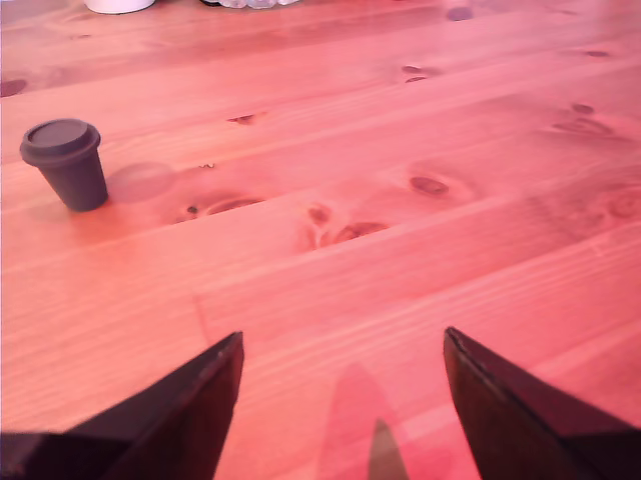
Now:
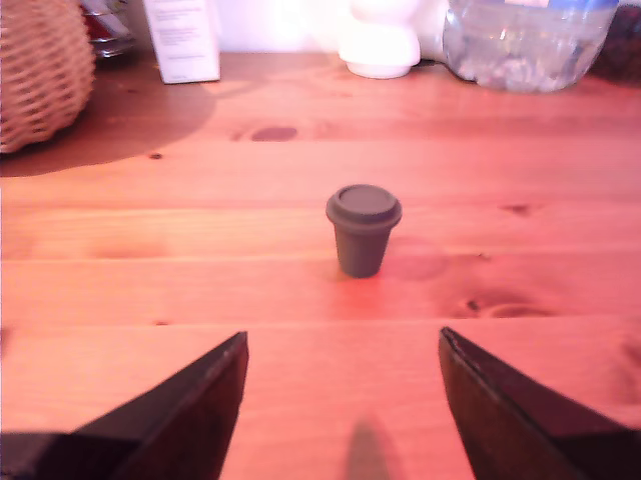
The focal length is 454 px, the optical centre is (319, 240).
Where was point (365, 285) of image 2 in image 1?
[92, 216]
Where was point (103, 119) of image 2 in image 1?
out of view
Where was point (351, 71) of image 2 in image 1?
[91, 10]
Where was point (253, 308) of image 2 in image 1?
out of view
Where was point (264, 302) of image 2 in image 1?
out of view
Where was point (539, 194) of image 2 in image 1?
[264, 102]
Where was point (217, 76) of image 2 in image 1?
out of view
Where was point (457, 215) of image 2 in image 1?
[188, 134]
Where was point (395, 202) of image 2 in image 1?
[87, 128]
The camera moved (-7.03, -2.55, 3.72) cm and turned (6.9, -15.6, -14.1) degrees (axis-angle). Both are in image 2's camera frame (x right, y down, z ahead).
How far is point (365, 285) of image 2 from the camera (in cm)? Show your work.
Match in image 1: (92, 216)
Lens distortion: small
With the camera's turn undone = (92, 216) rotated by (-6.9, 15.6, 14.1) degrees = (236, 235)
Disparity in x = 236 - 365 = -129 px
Pixels from centre = 236 - 319 = -83 px
Depth = (focal length * move right - pixels from centre * move ahead) / disparity = (454 * (-7.03) - (-83) * 3.72) / (-129) = (-3191.62 - (-308.76)) / (-129) = -2882.86 / (-129) = 22.3 cm
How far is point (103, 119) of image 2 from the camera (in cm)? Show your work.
Match in image 1: out of view, so can't triangulate
Estimated depth ≈ 38.4 cm
